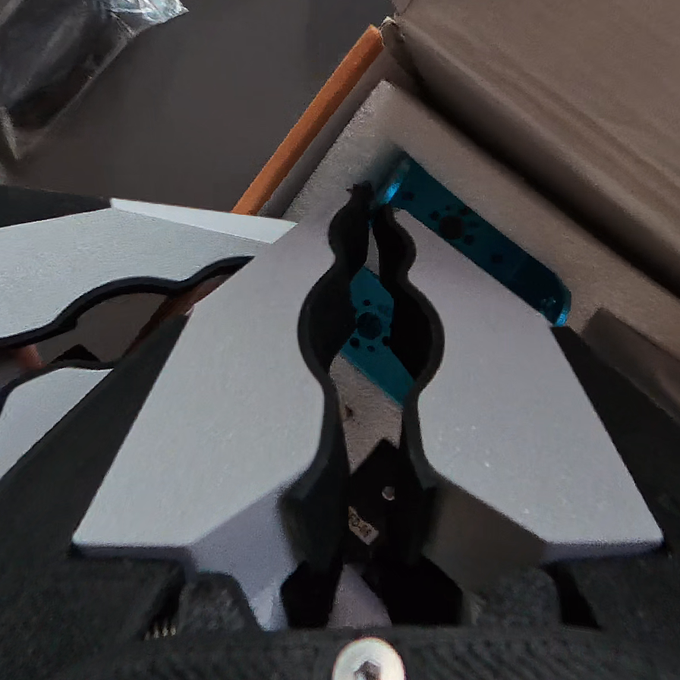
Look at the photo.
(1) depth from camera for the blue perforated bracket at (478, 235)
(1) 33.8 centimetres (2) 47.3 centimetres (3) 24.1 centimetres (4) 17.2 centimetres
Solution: (4)
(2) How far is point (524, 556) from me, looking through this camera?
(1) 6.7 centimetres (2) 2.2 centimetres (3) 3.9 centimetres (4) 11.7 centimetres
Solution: (1)
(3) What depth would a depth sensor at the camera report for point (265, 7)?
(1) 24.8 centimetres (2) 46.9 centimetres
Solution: (1)
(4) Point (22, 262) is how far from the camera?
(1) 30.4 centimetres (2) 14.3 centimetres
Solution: (2)
